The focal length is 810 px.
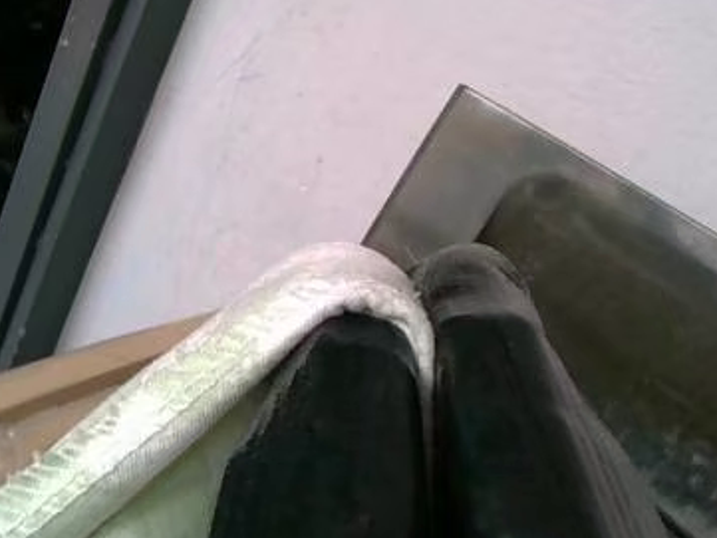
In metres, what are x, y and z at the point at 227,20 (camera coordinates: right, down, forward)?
(-0.114, -0.216, 0.691)

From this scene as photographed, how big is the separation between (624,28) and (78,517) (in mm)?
498

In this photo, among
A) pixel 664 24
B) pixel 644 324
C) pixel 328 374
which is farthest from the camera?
pixel 664 24

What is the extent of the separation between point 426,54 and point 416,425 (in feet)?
1.793

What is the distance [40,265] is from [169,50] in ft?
0.833

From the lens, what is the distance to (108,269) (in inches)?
31.89

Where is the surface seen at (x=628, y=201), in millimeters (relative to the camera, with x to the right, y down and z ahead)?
(118, -30, 357)

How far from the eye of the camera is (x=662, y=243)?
0.348 m

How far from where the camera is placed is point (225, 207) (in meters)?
0.716

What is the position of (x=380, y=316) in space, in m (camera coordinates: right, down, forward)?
(0.002, 0.004, 0.078)

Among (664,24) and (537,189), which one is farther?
(664,24)

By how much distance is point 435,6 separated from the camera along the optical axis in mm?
574

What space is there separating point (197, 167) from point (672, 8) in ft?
1.379

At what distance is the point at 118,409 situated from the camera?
0.249ft

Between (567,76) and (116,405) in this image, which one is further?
(567,76)

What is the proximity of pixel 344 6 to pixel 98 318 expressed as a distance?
414 mm

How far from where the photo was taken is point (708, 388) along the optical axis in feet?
1.132

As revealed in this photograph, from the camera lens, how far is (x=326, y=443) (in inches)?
2.42

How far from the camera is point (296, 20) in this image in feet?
2.129

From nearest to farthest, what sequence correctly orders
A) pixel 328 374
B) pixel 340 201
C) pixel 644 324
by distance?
pixel 328 374
pixel 644 324
pixel 340 201

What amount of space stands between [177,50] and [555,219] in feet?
1.532

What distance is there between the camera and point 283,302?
0.078m

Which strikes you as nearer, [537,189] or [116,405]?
[116,405]
